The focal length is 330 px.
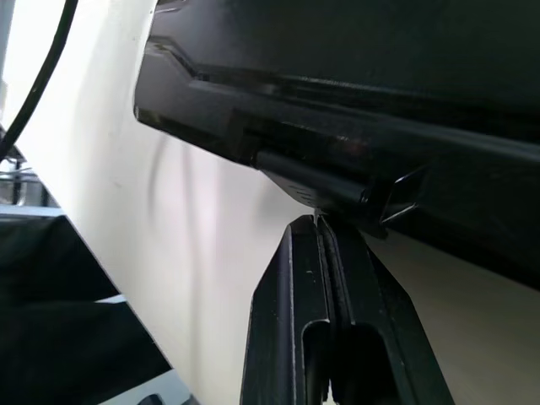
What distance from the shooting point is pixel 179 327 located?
147 millimetres

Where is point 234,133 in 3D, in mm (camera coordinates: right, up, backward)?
(-7, 16, -78)

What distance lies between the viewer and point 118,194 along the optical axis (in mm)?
196

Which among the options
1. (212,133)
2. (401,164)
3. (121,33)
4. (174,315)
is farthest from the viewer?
(121,33)

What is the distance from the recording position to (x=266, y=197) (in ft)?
0.40

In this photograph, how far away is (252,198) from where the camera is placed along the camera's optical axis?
12.7 centimetres

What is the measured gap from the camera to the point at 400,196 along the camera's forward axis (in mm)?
60

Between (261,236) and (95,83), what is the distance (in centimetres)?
18.6

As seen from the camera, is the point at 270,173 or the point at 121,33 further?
the point at 121,33

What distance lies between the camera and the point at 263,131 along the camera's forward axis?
0.07 meters

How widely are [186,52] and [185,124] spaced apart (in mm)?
19

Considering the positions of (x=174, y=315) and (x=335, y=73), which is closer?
(x=335, y=73)

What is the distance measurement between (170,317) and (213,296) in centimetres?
3.1

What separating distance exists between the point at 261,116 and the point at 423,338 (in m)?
0.05

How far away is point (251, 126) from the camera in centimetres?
7.6

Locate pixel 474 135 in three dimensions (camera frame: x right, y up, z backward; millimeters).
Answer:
(35, 11, -57)

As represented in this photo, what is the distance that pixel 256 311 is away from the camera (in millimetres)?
62

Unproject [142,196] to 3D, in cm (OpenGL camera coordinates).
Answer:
(-6.7, 0.3, -17.9)

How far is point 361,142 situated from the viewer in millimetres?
63

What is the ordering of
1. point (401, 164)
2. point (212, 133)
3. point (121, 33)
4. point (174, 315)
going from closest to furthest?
point (401, 164) < point (212, 133) < point (174, 315) < point (121, 33)

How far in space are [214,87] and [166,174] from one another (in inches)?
3.62

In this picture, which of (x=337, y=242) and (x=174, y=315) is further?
(x=174, y=315)

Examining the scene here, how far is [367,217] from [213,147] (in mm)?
40
